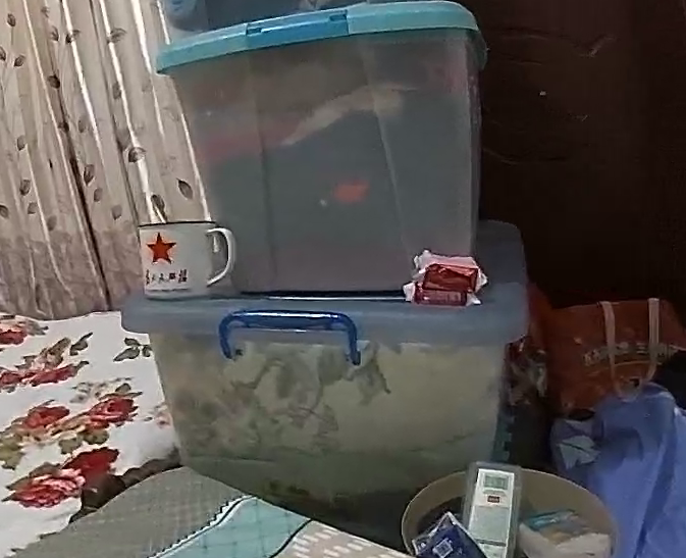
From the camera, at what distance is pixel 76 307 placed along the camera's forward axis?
5.025ft

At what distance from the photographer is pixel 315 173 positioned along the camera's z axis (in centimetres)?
68.9

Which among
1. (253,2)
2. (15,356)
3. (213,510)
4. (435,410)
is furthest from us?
(15,356)

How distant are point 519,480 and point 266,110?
0.47 meters

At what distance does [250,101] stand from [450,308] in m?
0.31

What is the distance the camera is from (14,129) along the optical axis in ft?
4.64

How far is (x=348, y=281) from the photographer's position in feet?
2.36

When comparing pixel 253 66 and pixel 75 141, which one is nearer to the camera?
pixel 253 66

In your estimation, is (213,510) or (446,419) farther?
(446,419)

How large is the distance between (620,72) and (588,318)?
1.992 ft

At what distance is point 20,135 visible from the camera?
1414mm

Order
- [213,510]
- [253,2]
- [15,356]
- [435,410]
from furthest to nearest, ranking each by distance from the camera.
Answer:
[15,356]
[253,2]
[435,410]
[213,510]

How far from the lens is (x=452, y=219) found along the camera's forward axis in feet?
2.22

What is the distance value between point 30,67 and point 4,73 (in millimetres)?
92

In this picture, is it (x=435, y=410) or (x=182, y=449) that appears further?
(x=182, y=449)

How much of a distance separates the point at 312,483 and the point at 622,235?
1070 millimetres

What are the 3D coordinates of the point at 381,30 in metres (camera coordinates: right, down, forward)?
(0.052, -0.255, 0.609)

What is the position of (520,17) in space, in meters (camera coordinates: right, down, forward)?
(0.458, -0.641, 1.396)

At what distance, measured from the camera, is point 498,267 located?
0.79 m

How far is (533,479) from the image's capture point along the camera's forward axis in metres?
0.63

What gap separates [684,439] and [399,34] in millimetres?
713

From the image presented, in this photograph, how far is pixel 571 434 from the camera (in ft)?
3.23

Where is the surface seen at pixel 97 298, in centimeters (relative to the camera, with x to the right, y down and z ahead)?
(-61.9, 3.8, 150.7)
